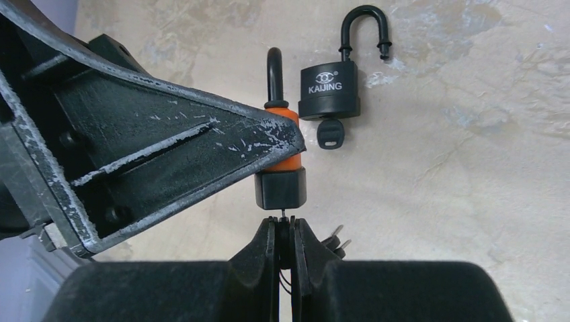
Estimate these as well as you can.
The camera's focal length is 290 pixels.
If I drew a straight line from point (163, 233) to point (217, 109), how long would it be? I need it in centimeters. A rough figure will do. 36
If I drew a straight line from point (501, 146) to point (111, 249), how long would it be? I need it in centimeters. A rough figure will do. 54
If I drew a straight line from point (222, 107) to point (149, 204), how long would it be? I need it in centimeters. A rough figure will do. 5
